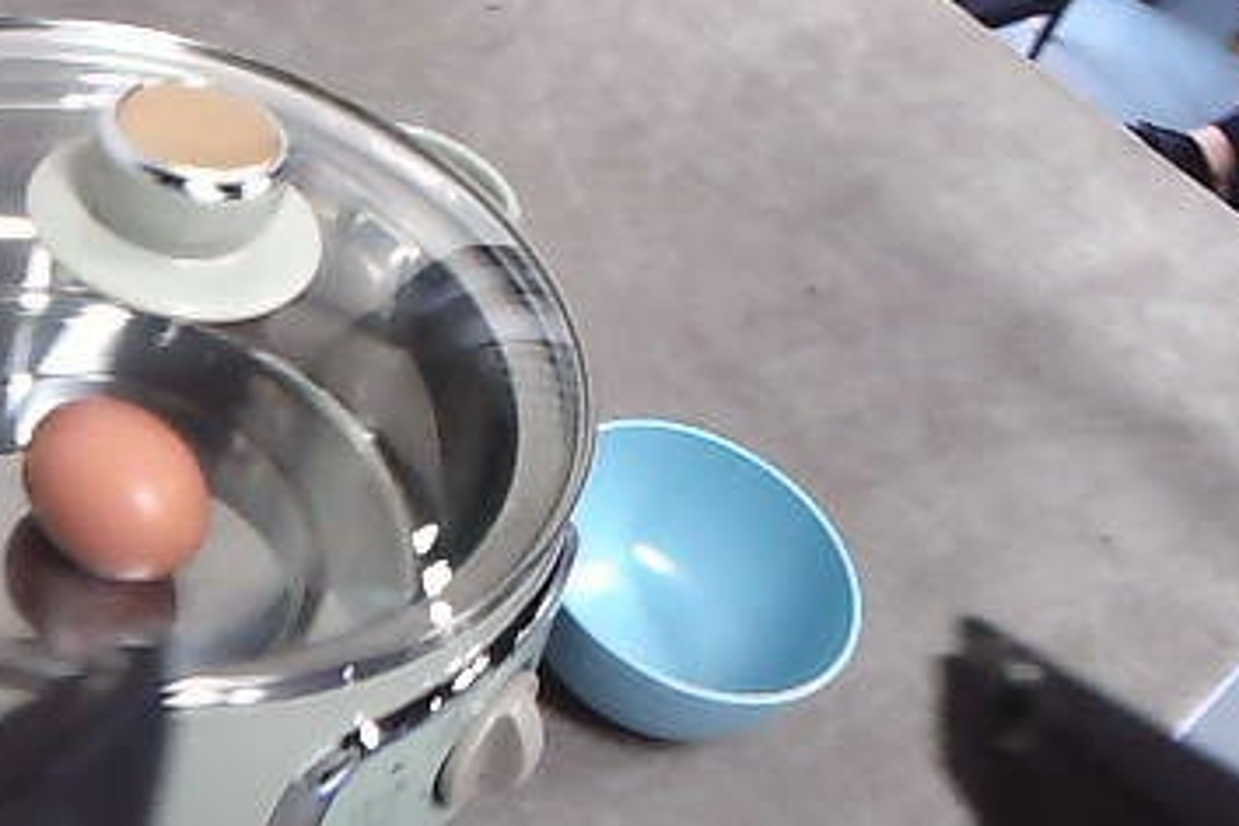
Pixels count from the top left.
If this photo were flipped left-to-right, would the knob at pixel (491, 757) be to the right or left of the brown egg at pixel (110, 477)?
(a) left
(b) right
a
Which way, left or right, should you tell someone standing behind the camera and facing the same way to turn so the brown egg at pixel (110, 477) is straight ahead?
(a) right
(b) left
b
